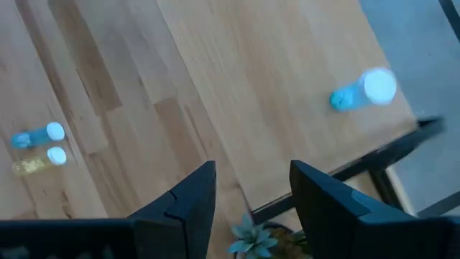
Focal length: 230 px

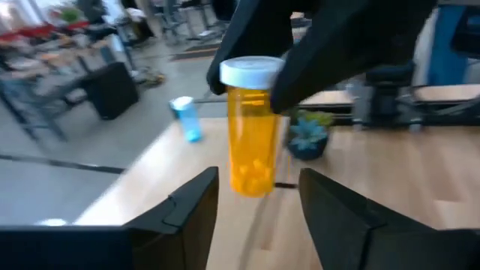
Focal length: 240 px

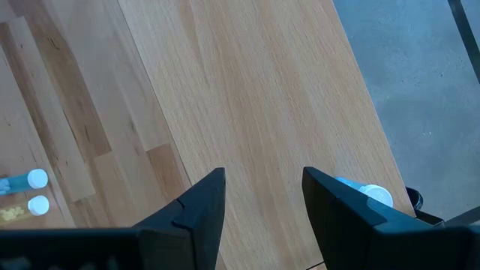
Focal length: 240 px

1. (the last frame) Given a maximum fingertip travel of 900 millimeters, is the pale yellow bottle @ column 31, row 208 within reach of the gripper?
Yes.
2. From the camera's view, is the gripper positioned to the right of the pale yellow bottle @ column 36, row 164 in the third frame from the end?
Yes.
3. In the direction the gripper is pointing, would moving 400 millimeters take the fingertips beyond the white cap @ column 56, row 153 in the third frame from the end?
Yes.
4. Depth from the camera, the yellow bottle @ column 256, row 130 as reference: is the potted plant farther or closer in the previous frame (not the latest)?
Farther.
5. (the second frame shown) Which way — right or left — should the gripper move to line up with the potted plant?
Right.
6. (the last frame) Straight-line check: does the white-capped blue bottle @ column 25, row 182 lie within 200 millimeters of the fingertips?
No.
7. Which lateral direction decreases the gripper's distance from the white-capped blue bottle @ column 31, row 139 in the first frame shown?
Left.
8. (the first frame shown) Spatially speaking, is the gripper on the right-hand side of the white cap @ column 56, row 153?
Yes.
